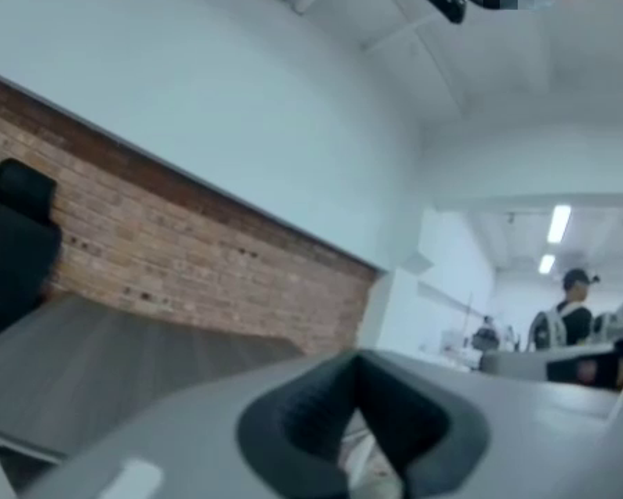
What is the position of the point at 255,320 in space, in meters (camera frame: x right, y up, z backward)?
(-0.319, -0.395, -1.143)

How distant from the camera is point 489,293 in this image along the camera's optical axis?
13.287 ft

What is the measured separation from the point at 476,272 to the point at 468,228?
1076 millimetres

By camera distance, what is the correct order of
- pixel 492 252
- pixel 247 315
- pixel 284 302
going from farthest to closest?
pixel 492 252 > pixel 284 302 > pixel 247 315

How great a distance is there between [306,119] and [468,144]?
1465mm

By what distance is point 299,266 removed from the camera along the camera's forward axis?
1287mm

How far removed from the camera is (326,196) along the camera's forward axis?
1213 millimetres

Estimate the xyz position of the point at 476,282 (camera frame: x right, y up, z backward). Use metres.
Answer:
(3.161, -0.657, -3.214)

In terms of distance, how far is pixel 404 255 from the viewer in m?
1.52

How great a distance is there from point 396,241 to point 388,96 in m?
1.32

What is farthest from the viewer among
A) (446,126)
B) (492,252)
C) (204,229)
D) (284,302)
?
(492,252)

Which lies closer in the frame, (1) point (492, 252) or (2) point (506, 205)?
(2) point (506, 205)

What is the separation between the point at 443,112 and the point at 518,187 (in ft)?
3.70

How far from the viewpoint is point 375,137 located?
1.43 m

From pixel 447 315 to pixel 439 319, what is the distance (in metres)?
0.33

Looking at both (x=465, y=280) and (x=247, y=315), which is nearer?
(x=247, y=315)

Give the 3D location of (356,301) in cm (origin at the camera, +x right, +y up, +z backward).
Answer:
(34.6, -41.2, -158.2)

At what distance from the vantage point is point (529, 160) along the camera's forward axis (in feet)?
3.12

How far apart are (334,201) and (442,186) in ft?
3.44

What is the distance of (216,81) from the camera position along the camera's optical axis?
81.2 cm

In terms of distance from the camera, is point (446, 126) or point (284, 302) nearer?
point (284, 302)

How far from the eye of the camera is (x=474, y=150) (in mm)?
1353

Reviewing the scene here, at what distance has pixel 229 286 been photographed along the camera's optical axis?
106.4 cm
